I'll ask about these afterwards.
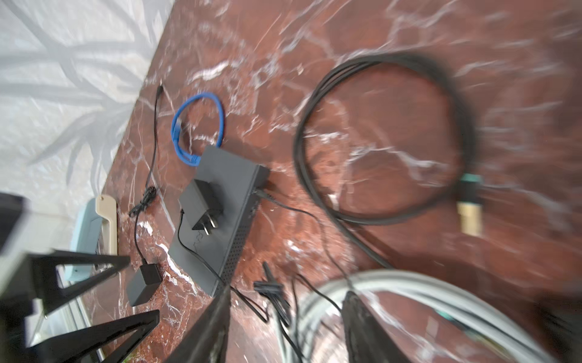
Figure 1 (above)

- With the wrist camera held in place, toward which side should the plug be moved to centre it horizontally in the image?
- right
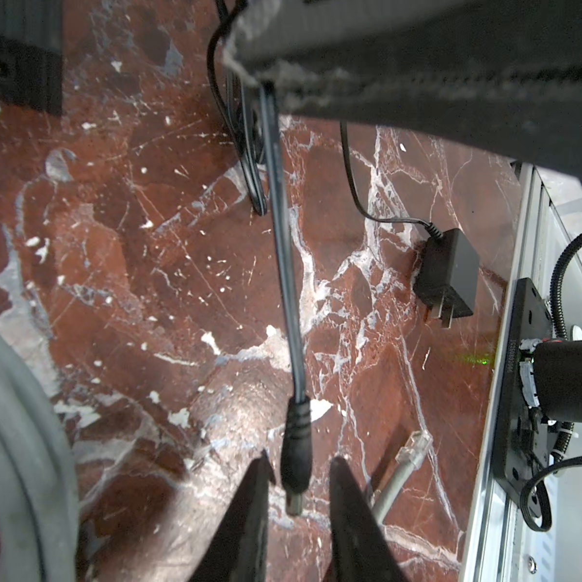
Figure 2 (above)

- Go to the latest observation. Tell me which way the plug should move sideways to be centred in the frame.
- left
